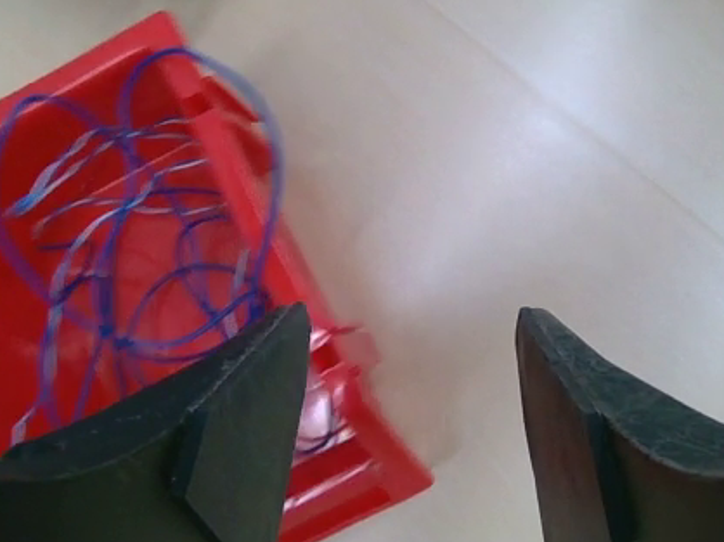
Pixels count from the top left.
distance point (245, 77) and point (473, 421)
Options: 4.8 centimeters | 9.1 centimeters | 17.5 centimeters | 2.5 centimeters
17.5 centimeters
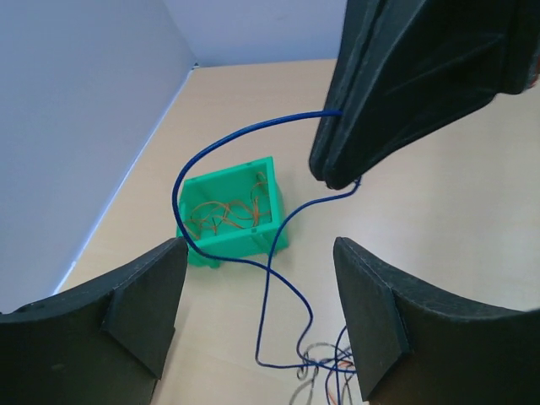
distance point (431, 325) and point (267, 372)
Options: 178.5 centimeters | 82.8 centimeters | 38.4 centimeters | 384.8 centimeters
38.4 centimeters
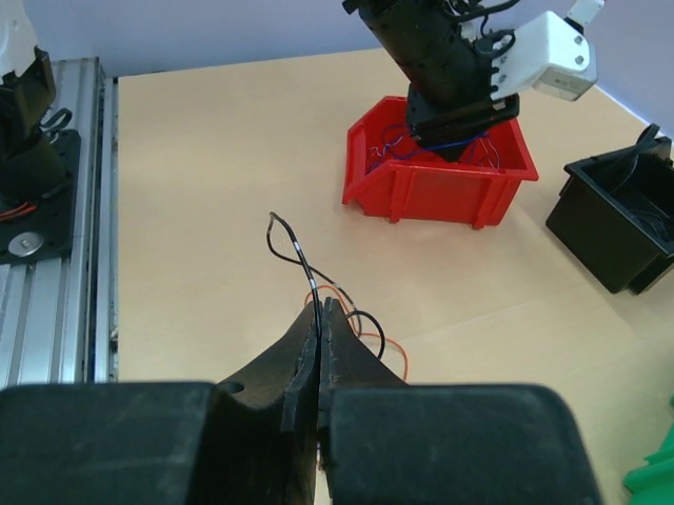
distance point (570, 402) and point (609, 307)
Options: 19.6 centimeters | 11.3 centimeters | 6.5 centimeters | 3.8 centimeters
11.3 centimeters
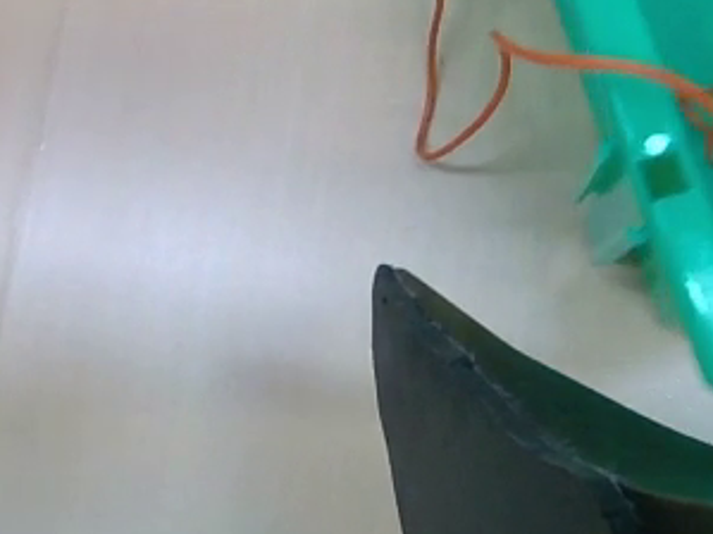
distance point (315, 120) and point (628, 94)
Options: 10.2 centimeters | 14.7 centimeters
10.2 centimeters
